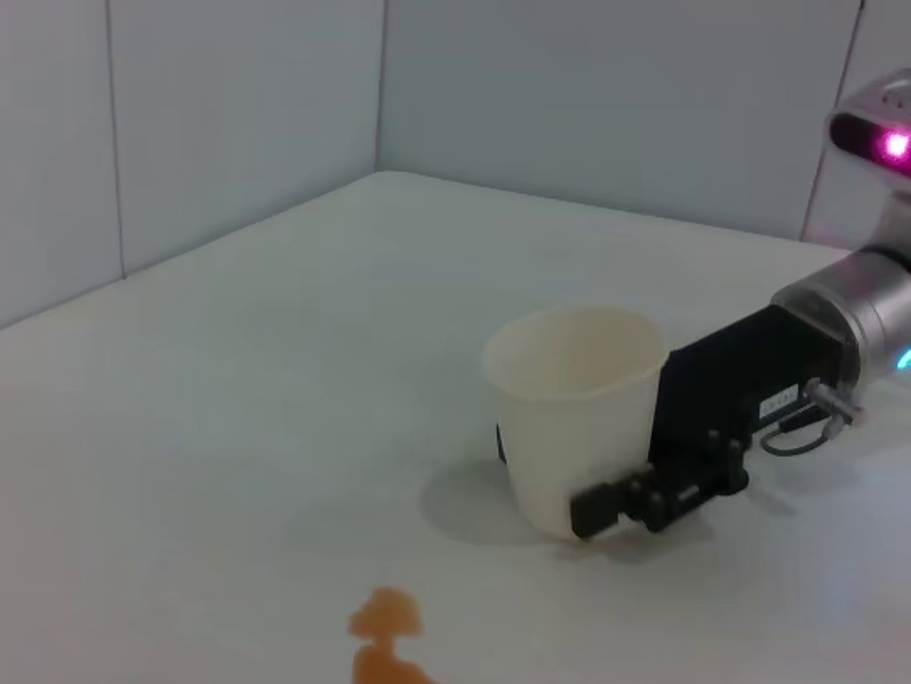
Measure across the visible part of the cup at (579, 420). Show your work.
Real size ≈ 6.4 cm
Edge pixels: (499, 439), (654, 403)
Size in pixels = √((654 − 499)² + (439 − 403)²) = 159 px
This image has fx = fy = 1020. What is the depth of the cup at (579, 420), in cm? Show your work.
Depth = focal length × real size ÷ size in pixels = 1020 × 6.4 ÷ 159 = 41.1 cm
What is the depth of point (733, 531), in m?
0.448
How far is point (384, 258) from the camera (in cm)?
74.0
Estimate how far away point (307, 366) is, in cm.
56.7
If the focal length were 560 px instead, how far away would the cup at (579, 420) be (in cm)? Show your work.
Depth = focal length × real size ÷ size in pixels = 560 × 6.4 ÷ 159 = 22.5 cm
